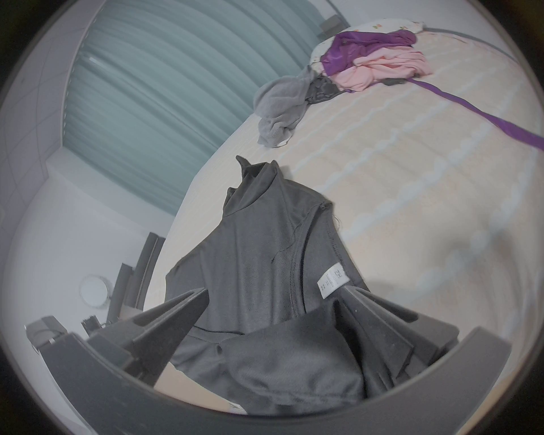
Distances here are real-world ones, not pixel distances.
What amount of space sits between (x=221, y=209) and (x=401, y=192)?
385mm

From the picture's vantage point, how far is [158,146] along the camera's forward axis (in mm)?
1400

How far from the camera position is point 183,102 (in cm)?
109.3

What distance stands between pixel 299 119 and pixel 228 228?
13.11 inches

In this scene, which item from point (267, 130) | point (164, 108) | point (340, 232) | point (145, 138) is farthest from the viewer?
point (145, 138)

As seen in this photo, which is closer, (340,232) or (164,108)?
(340,232)

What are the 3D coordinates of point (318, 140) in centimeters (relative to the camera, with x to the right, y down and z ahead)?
(8.7, -14.3, 24.8)

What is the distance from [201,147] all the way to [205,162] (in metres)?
0.206

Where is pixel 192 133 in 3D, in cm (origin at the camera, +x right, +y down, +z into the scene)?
(-86.4, -92.7, 136.1)

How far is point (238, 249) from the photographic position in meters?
0.246

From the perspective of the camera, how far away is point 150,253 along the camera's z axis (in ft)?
5.926

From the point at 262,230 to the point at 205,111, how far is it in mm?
1601

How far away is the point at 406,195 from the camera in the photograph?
0.112 meters

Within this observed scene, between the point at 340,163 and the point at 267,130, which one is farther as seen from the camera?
the point at 267,130

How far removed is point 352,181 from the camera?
0.536 ft

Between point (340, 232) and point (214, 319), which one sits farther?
point (214, 319)

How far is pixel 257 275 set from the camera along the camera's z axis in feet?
0.617

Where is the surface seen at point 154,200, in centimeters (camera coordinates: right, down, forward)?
(-194.8, -28.3, 203.7)

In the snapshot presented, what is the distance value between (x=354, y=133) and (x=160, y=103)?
185.1 cm

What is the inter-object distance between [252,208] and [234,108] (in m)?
1.456

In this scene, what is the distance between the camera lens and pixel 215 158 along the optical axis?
3.283 feet

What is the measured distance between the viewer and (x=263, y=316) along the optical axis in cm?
15.1

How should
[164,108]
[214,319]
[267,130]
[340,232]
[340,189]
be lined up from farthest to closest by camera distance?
1. [164,108]
2. [267,130]
3. [214,319]
4. [340,189]
5. [340,232]
